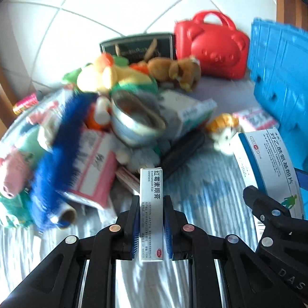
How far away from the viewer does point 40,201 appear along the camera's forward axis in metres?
0.141

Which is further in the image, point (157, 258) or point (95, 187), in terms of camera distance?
point (95, 187)

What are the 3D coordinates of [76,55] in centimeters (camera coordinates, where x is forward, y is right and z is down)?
(50.0, -36.0, -46.8)

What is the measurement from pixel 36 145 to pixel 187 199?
0.290 metres

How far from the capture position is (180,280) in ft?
0.483

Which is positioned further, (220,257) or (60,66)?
(60,66)

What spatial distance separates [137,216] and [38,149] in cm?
24.0

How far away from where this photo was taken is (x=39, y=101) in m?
0.533

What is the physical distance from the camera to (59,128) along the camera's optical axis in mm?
179

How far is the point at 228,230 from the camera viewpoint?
0.187 metres

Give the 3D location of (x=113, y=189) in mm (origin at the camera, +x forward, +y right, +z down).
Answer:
(243, -71, 61)

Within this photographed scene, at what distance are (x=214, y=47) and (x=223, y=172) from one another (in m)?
0.441

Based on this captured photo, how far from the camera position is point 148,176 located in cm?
10.9

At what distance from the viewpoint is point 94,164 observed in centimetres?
19.8

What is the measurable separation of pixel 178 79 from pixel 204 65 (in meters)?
0.192

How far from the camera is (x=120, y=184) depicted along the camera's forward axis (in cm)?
24.7

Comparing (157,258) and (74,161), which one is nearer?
(157,258)
